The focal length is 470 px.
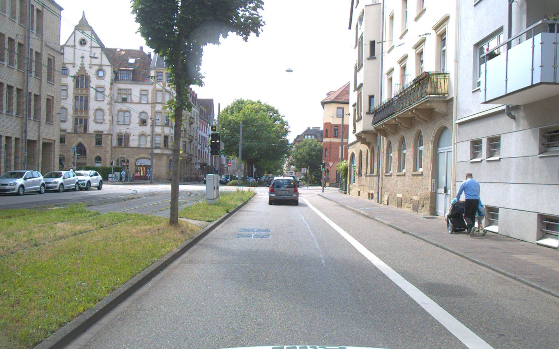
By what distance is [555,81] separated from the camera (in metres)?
9.98

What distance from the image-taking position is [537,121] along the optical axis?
39.4 ft

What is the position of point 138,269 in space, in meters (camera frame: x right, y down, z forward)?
(-2.24, 1.43, 7.26)

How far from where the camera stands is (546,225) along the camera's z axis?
11.8 metres

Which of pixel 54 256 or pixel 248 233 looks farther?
pixel 248 233

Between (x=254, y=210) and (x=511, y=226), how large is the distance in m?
11.6

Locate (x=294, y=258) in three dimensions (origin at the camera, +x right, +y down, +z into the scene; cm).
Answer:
(20, 159, 897)

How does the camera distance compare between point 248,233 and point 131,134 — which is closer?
point 248,233

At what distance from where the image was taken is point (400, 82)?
25933 mm

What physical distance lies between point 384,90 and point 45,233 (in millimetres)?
23041

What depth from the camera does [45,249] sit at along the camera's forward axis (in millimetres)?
8907

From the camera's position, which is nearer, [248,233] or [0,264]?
[0,264]

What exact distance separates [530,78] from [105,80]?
7592 centimetres

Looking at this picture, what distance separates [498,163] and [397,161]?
12.0 meters

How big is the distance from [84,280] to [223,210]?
12844 mm

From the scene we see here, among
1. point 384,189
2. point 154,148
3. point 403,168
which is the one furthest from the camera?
point 154,148

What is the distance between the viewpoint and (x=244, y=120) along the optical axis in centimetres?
7701

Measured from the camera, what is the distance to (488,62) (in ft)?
40.8

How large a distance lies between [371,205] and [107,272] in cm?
2238

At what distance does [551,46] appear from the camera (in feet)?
32.7

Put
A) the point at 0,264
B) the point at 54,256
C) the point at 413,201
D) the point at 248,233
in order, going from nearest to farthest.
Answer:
1. the point at 0,264
2. the point at 54,256
3. the point at 248,233
4. the point at 413,201

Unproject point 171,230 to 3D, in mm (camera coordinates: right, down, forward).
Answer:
(-2753, 1372, 11526)

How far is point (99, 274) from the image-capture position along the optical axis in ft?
22.1
